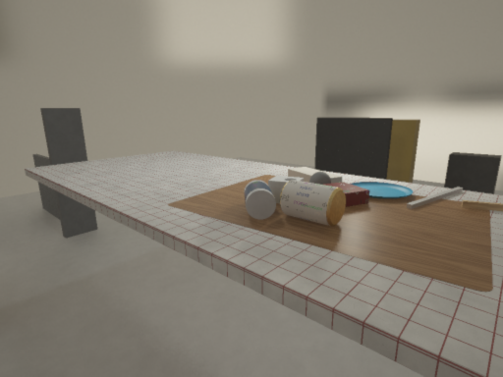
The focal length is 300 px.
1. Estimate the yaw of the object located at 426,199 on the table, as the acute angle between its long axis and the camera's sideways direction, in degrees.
35°
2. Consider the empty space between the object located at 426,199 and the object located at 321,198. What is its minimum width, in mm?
182 mm
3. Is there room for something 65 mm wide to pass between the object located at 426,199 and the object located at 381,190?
No
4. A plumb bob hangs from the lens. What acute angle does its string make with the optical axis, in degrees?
76°
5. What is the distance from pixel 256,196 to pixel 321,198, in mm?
128 mm
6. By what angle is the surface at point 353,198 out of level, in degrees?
90°
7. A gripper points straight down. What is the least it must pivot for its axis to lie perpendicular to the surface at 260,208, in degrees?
90°
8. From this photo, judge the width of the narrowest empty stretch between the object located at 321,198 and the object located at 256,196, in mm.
8 mm
